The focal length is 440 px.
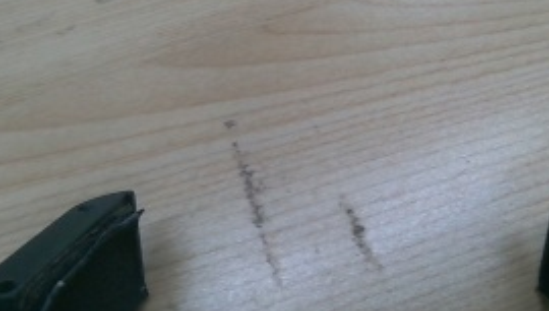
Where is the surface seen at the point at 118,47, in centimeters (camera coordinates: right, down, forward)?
(-4.4, -3.0, 12.8)

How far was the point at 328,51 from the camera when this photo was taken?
0.124 metres

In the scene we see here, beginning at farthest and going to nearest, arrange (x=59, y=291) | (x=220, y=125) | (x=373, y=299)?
(x=220, y=125) → (x=373, y=299) → (x=59, y=291)

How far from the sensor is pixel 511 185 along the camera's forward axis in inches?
4.11

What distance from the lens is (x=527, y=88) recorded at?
0.116 m

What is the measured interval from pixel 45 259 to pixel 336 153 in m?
0.069

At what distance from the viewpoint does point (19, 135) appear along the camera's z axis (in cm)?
11.8

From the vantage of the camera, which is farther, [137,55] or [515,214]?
[137,55]

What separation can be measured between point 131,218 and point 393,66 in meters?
0.079

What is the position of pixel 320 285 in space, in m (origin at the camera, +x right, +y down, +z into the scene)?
(0.010, 0.029, 0.097)

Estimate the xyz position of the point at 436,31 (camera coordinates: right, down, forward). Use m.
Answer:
(0.046, -0.035, 0.125)

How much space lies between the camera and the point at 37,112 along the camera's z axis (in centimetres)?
12.1

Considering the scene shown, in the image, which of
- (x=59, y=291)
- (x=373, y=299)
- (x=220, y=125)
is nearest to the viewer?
(x=59, y=291)

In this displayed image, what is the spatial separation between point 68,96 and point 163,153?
1.29 inches

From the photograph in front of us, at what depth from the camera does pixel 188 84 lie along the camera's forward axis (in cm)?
12.2

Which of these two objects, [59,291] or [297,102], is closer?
[59,291]

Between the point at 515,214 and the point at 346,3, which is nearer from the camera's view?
the point at 515,214

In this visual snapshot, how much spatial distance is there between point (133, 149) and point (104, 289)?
0.158ft

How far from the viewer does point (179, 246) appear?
4.05 inches

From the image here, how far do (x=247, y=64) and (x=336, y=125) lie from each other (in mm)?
31

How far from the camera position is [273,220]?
0.342 ft

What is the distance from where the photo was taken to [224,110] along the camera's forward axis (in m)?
0.118
